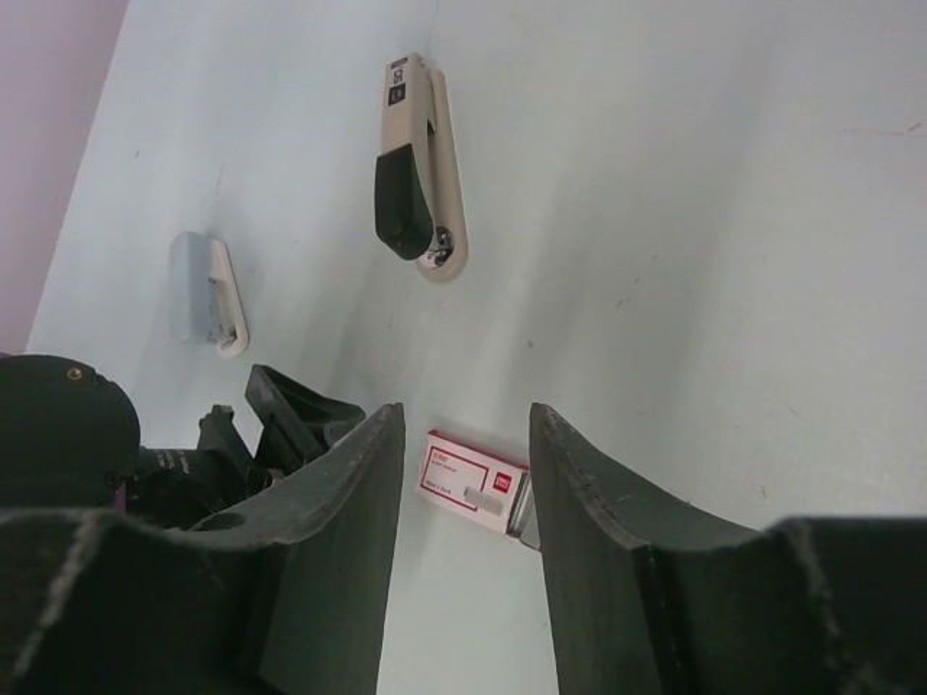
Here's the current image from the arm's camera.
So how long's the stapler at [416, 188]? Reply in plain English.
Estimated 142 millimeters.

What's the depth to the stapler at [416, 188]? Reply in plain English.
It's 322 millimeters away.

